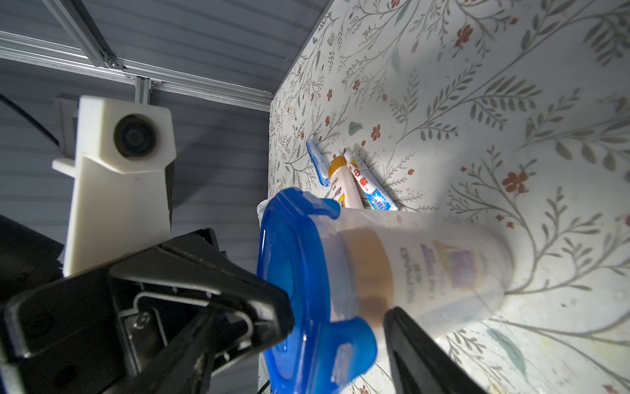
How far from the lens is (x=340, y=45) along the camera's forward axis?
0.34m

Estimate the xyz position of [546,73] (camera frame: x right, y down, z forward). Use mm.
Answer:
(143, -66, 130)

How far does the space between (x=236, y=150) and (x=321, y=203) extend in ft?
2.31

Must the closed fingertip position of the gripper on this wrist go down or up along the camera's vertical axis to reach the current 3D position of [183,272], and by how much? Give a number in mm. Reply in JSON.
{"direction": "up", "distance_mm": 19}

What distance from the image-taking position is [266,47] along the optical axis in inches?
21.77

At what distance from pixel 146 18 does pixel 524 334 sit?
72.6cm

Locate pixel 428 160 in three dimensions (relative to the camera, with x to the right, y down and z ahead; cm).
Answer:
(11.1, -2.8, 19.9)

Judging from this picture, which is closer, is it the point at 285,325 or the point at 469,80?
the point at 285,325

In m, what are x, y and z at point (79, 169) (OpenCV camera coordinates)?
(-0.098, -0.010, 0.095)

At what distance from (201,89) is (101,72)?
24.9cm

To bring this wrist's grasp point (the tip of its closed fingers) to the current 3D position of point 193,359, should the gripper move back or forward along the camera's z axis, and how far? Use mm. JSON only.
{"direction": "back", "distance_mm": 20}

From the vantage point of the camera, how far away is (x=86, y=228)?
0.10 meters

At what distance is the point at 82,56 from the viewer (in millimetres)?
579

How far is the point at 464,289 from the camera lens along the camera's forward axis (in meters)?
0.12

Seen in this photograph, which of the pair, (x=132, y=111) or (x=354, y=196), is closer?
(x=132, y=111)

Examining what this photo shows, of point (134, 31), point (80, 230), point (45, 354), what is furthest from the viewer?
point (134, 31)

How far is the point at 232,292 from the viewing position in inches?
3.36

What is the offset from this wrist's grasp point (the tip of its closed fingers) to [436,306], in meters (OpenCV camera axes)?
(0.065, 0.002, 0.015)

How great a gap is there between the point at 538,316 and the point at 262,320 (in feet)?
0.53

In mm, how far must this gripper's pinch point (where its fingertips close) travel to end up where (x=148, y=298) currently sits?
70

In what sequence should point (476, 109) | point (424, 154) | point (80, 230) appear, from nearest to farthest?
point (80, 230) < point (476, 109) < point (424, 154)

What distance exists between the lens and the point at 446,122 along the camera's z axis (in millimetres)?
184

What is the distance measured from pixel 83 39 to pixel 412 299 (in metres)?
0.77

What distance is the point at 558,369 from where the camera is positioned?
0.12m

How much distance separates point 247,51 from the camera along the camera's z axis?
0.57m

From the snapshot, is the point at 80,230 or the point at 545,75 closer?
the point at 80,230

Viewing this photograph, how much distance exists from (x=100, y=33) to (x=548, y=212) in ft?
2.69
